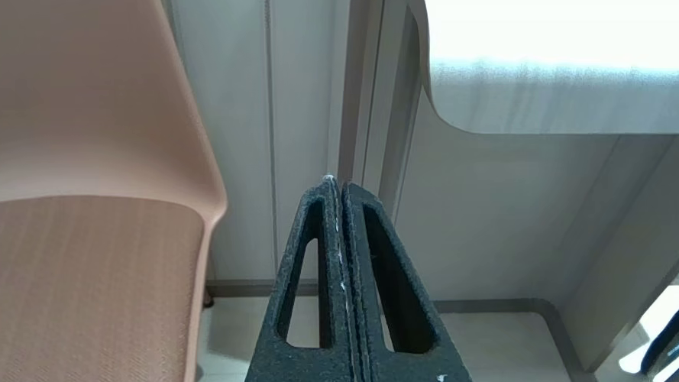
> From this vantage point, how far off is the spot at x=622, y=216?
Roughly 80.8 cm.
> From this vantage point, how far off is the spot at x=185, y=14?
Roughly 61.6 cm.
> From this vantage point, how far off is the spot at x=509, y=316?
Roughly 98.5 cm.
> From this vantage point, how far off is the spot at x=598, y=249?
Roughly 86.0 cm.
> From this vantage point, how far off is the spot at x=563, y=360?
Roughly 93.0 cm.
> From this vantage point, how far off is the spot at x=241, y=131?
Roughly 75.2 cm.
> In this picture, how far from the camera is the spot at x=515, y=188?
Roughly 76.3 cm.
